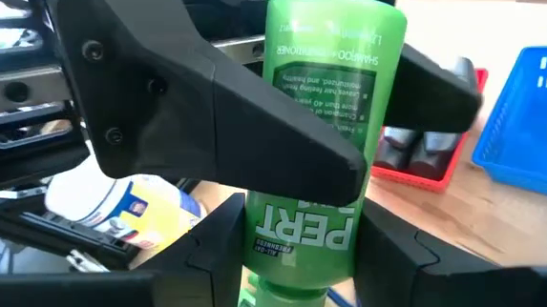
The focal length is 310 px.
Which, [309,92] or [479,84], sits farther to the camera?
[479,84]

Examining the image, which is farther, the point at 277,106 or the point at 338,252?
the point at 338,252

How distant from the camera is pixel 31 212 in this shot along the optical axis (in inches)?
17.84

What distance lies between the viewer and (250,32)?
0.422 feet

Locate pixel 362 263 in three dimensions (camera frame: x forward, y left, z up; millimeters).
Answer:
(85, -24, -30)

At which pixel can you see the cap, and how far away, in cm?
[290,306], 8.7 cm

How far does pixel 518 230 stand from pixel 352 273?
0.30 metres

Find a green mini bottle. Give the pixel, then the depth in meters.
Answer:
(368,49), 0.073 meters

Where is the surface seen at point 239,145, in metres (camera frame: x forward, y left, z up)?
(0.069, 0.008, 0.002)

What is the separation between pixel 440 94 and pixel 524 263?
0.966 ft

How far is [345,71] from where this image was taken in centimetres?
7.3

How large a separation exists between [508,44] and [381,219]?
0.47 m

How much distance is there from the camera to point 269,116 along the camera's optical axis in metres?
0.06

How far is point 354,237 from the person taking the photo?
86 mm

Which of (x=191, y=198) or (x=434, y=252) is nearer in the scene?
(x=434, y=252)

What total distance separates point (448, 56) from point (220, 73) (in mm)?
484

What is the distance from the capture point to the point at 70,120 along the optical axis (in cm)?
10.4

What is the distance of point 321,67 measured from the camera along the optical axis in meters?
0.07

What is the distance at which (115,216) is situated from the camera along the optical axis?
407 mm
